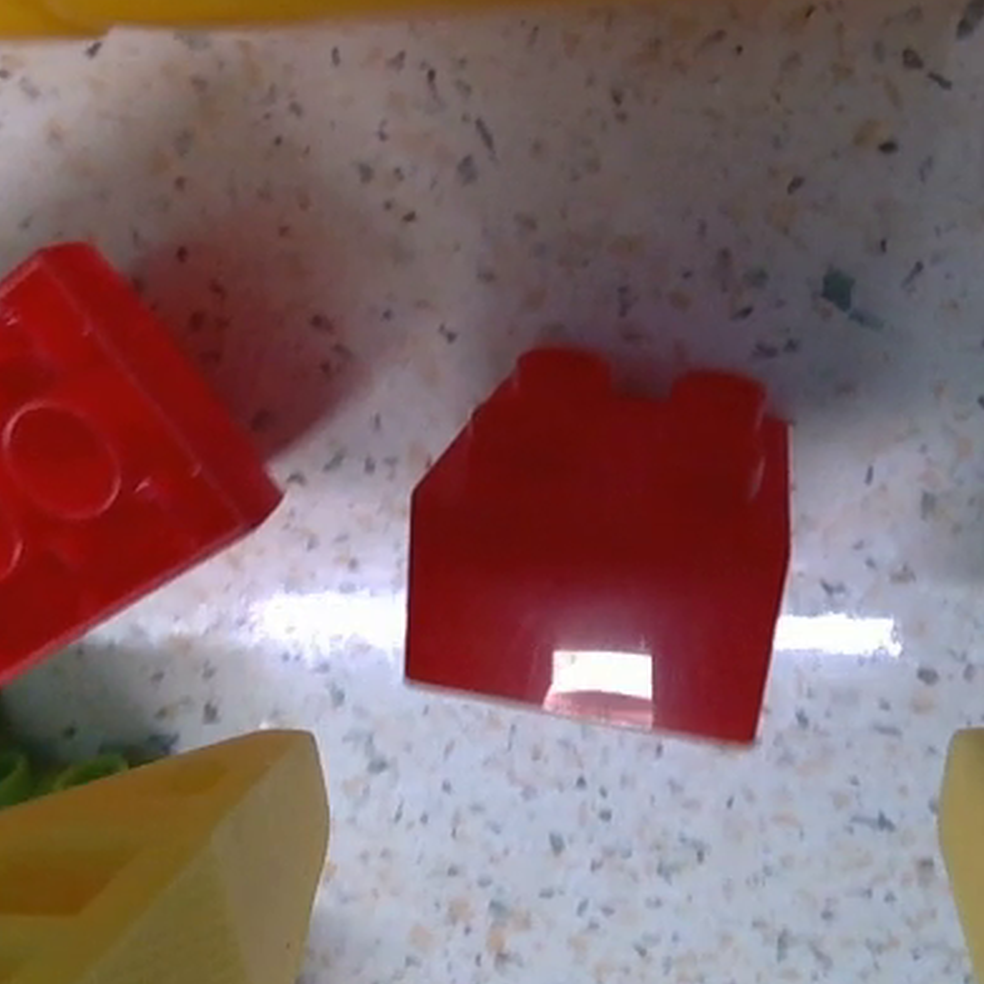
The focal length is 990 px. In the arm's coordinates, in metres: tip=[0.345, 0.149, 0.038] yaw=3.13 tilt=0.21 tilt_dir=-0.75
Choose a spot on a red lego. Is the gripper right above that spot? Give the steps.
Red lego: pixel (597, 529)
Where the gripper would land: (662, 631)
Offset right in the image ≈ -0.003 m
Offset up in the image ≈ 0.025 m
Image right, in the arm's axes = (cos(yaw), sin(yaw)) = (cos(3.13), sin(3.13)) = (-1.000, 0.012)
Image up, in the arm's axes = (-sin(yaw), cos(yaw)) = (-0.012, -1.000)
Move = offset right * image right + offset up * image up = -0.003 * (-1.000, 0.012) + 0.025 * (-0.012, -1.000) = (0.003, -0.025) m
New position = tip + move = (0.345, 0.149) + (0.003, -0.025) = (0.348, 0.124) m
Distance to move = sqrt(0.003^2 + (-0.025)^2) = 0.025 m
Lined up (within 0.02 m)? 0.025 >= 0.02, so no
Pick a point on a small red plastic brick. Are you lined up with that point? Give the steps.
Small red plastic brick: pixel (44, 466)
Where the gripper would land: (662, 631)
Offset right in the image ≈ -0.059 m
Offset up in the image ≈ 0.026 m
Image right, in the arm's axes = (cos(yaw), sin(yaw)) = (cos(3.13), sin(3.13)) = (-1.000, 0.012)
Image up, in the arm's axes = (-sin(yaw), cos(yaw)) = (-0.012, -1.000)
Move = offset right * image right + offset up * image up = -0.059 * (-1.000, 0.012) + 0.026 * (-0.012, -1.000) = (0.059, -0.027) m
New position = tip + move = (0.345, 0.149) + (0.059, -0.027) = (0.404, 0.122) m
Distance to move = sqrt(0.059^2 + (-0.027)^2) = 0.065 m
Lined up (within 0.02 m)? 0.065 >= 0.02, so no
